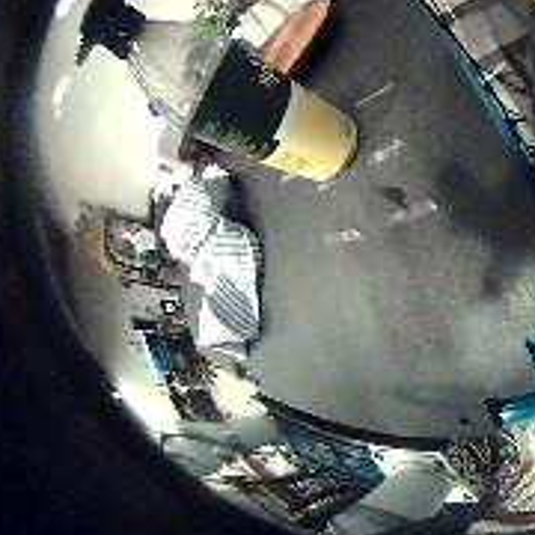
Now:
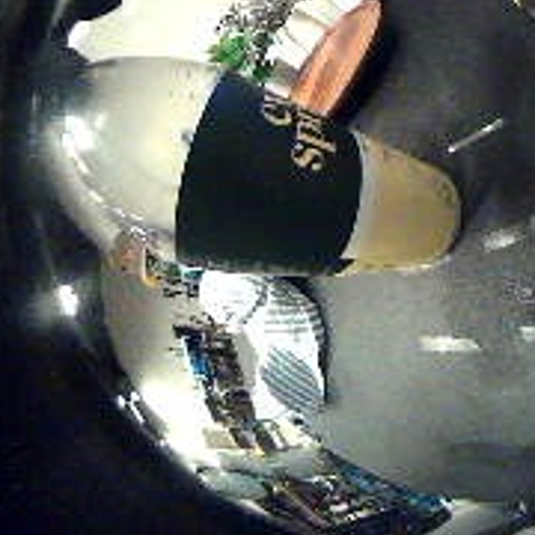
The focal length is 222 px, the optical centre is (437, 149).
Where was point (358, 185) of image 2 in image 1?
[288, 96]
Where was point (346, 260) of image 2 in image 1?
[276, 140]
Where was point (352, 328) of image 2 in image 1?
[282, 245]
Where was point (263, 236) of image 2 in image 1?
[240, 108]
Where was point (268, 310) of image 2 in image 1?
[218, 236]
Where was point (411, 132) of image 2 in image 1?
[337, 94]
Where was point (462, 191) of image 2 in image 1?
[361, 130]
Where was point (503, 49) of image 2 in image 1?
[405, 39]
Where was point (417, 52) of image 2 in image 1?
[351, 39]
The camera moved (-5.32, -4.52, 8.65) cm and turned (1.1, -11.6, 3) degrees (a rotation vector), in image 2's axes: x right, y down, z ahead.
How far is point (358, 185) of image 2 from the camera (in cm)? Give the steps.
Match in image 1: (288, 96)
Lens distortion: too large to triangulate
Estimated depth ≈ 8.6 cm
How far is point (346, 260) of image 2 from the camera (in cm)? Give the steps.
Match in image 1: (276, 140)
Lens distortion: too large to triangulate
Estimated depth ≈ 8.5 cm
